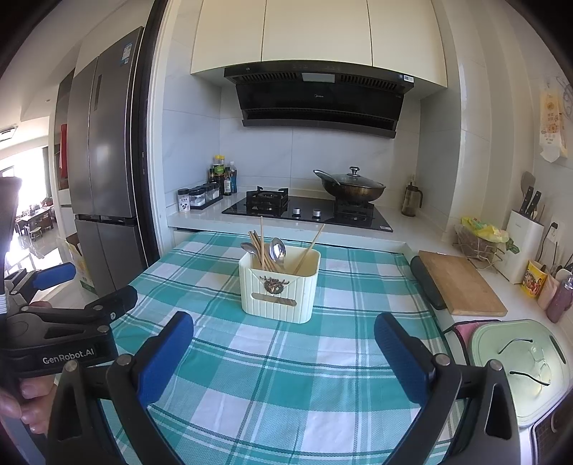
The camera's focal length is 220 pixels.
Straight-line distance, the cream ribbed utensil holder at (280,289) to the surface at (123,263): 1104 millimetres.
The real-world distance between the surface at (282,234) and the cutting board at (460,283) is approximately 636 millimetres.
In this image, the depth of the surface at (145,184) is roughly 783 millimetres.
